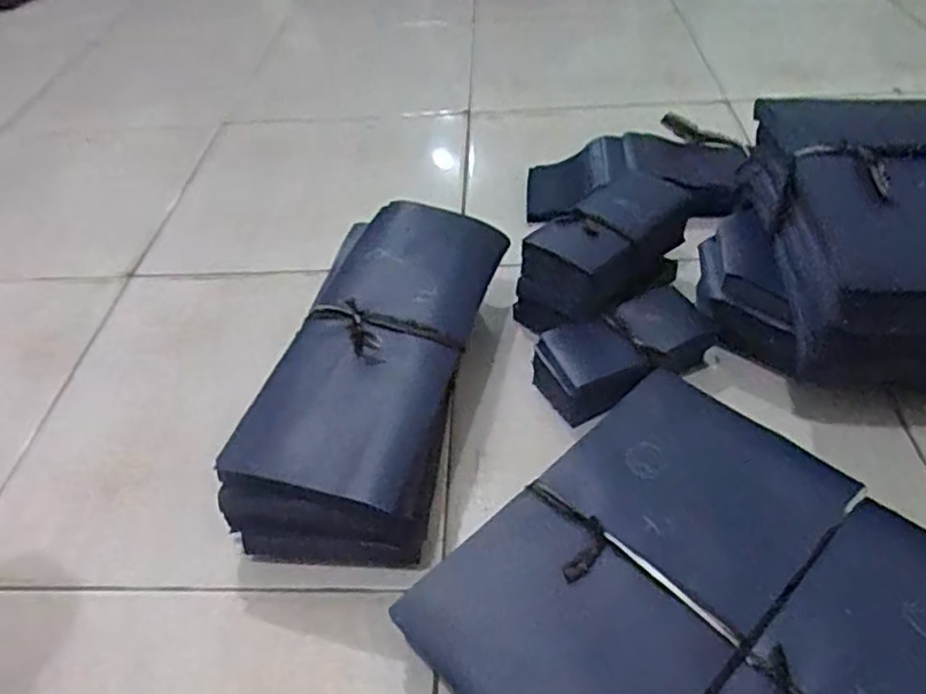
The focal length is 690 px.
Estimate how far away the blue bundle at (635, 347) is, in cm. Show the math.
Endpoints: (538, 390), (698, 310)
Real size ≈ 16.8 cm
Size in the image = √((698 − 538)² + (390 − 310)²) = 179 px
Depth = focal length × real size ÷ size in the image = 690 × 16.8 ÷ 179 = 64.8 cm
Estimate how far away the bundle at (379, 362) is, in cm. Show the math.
Endpoints: (406, 200), (302, 562)
Real size ≈ 34.3 cm
Size in the image = √((406 − 302)² + (562 − 200)²) = 377 px
Depth = focal length × real size ÷ size in the image = 690 × 34.3 ÷ 377 = 62.8 cm
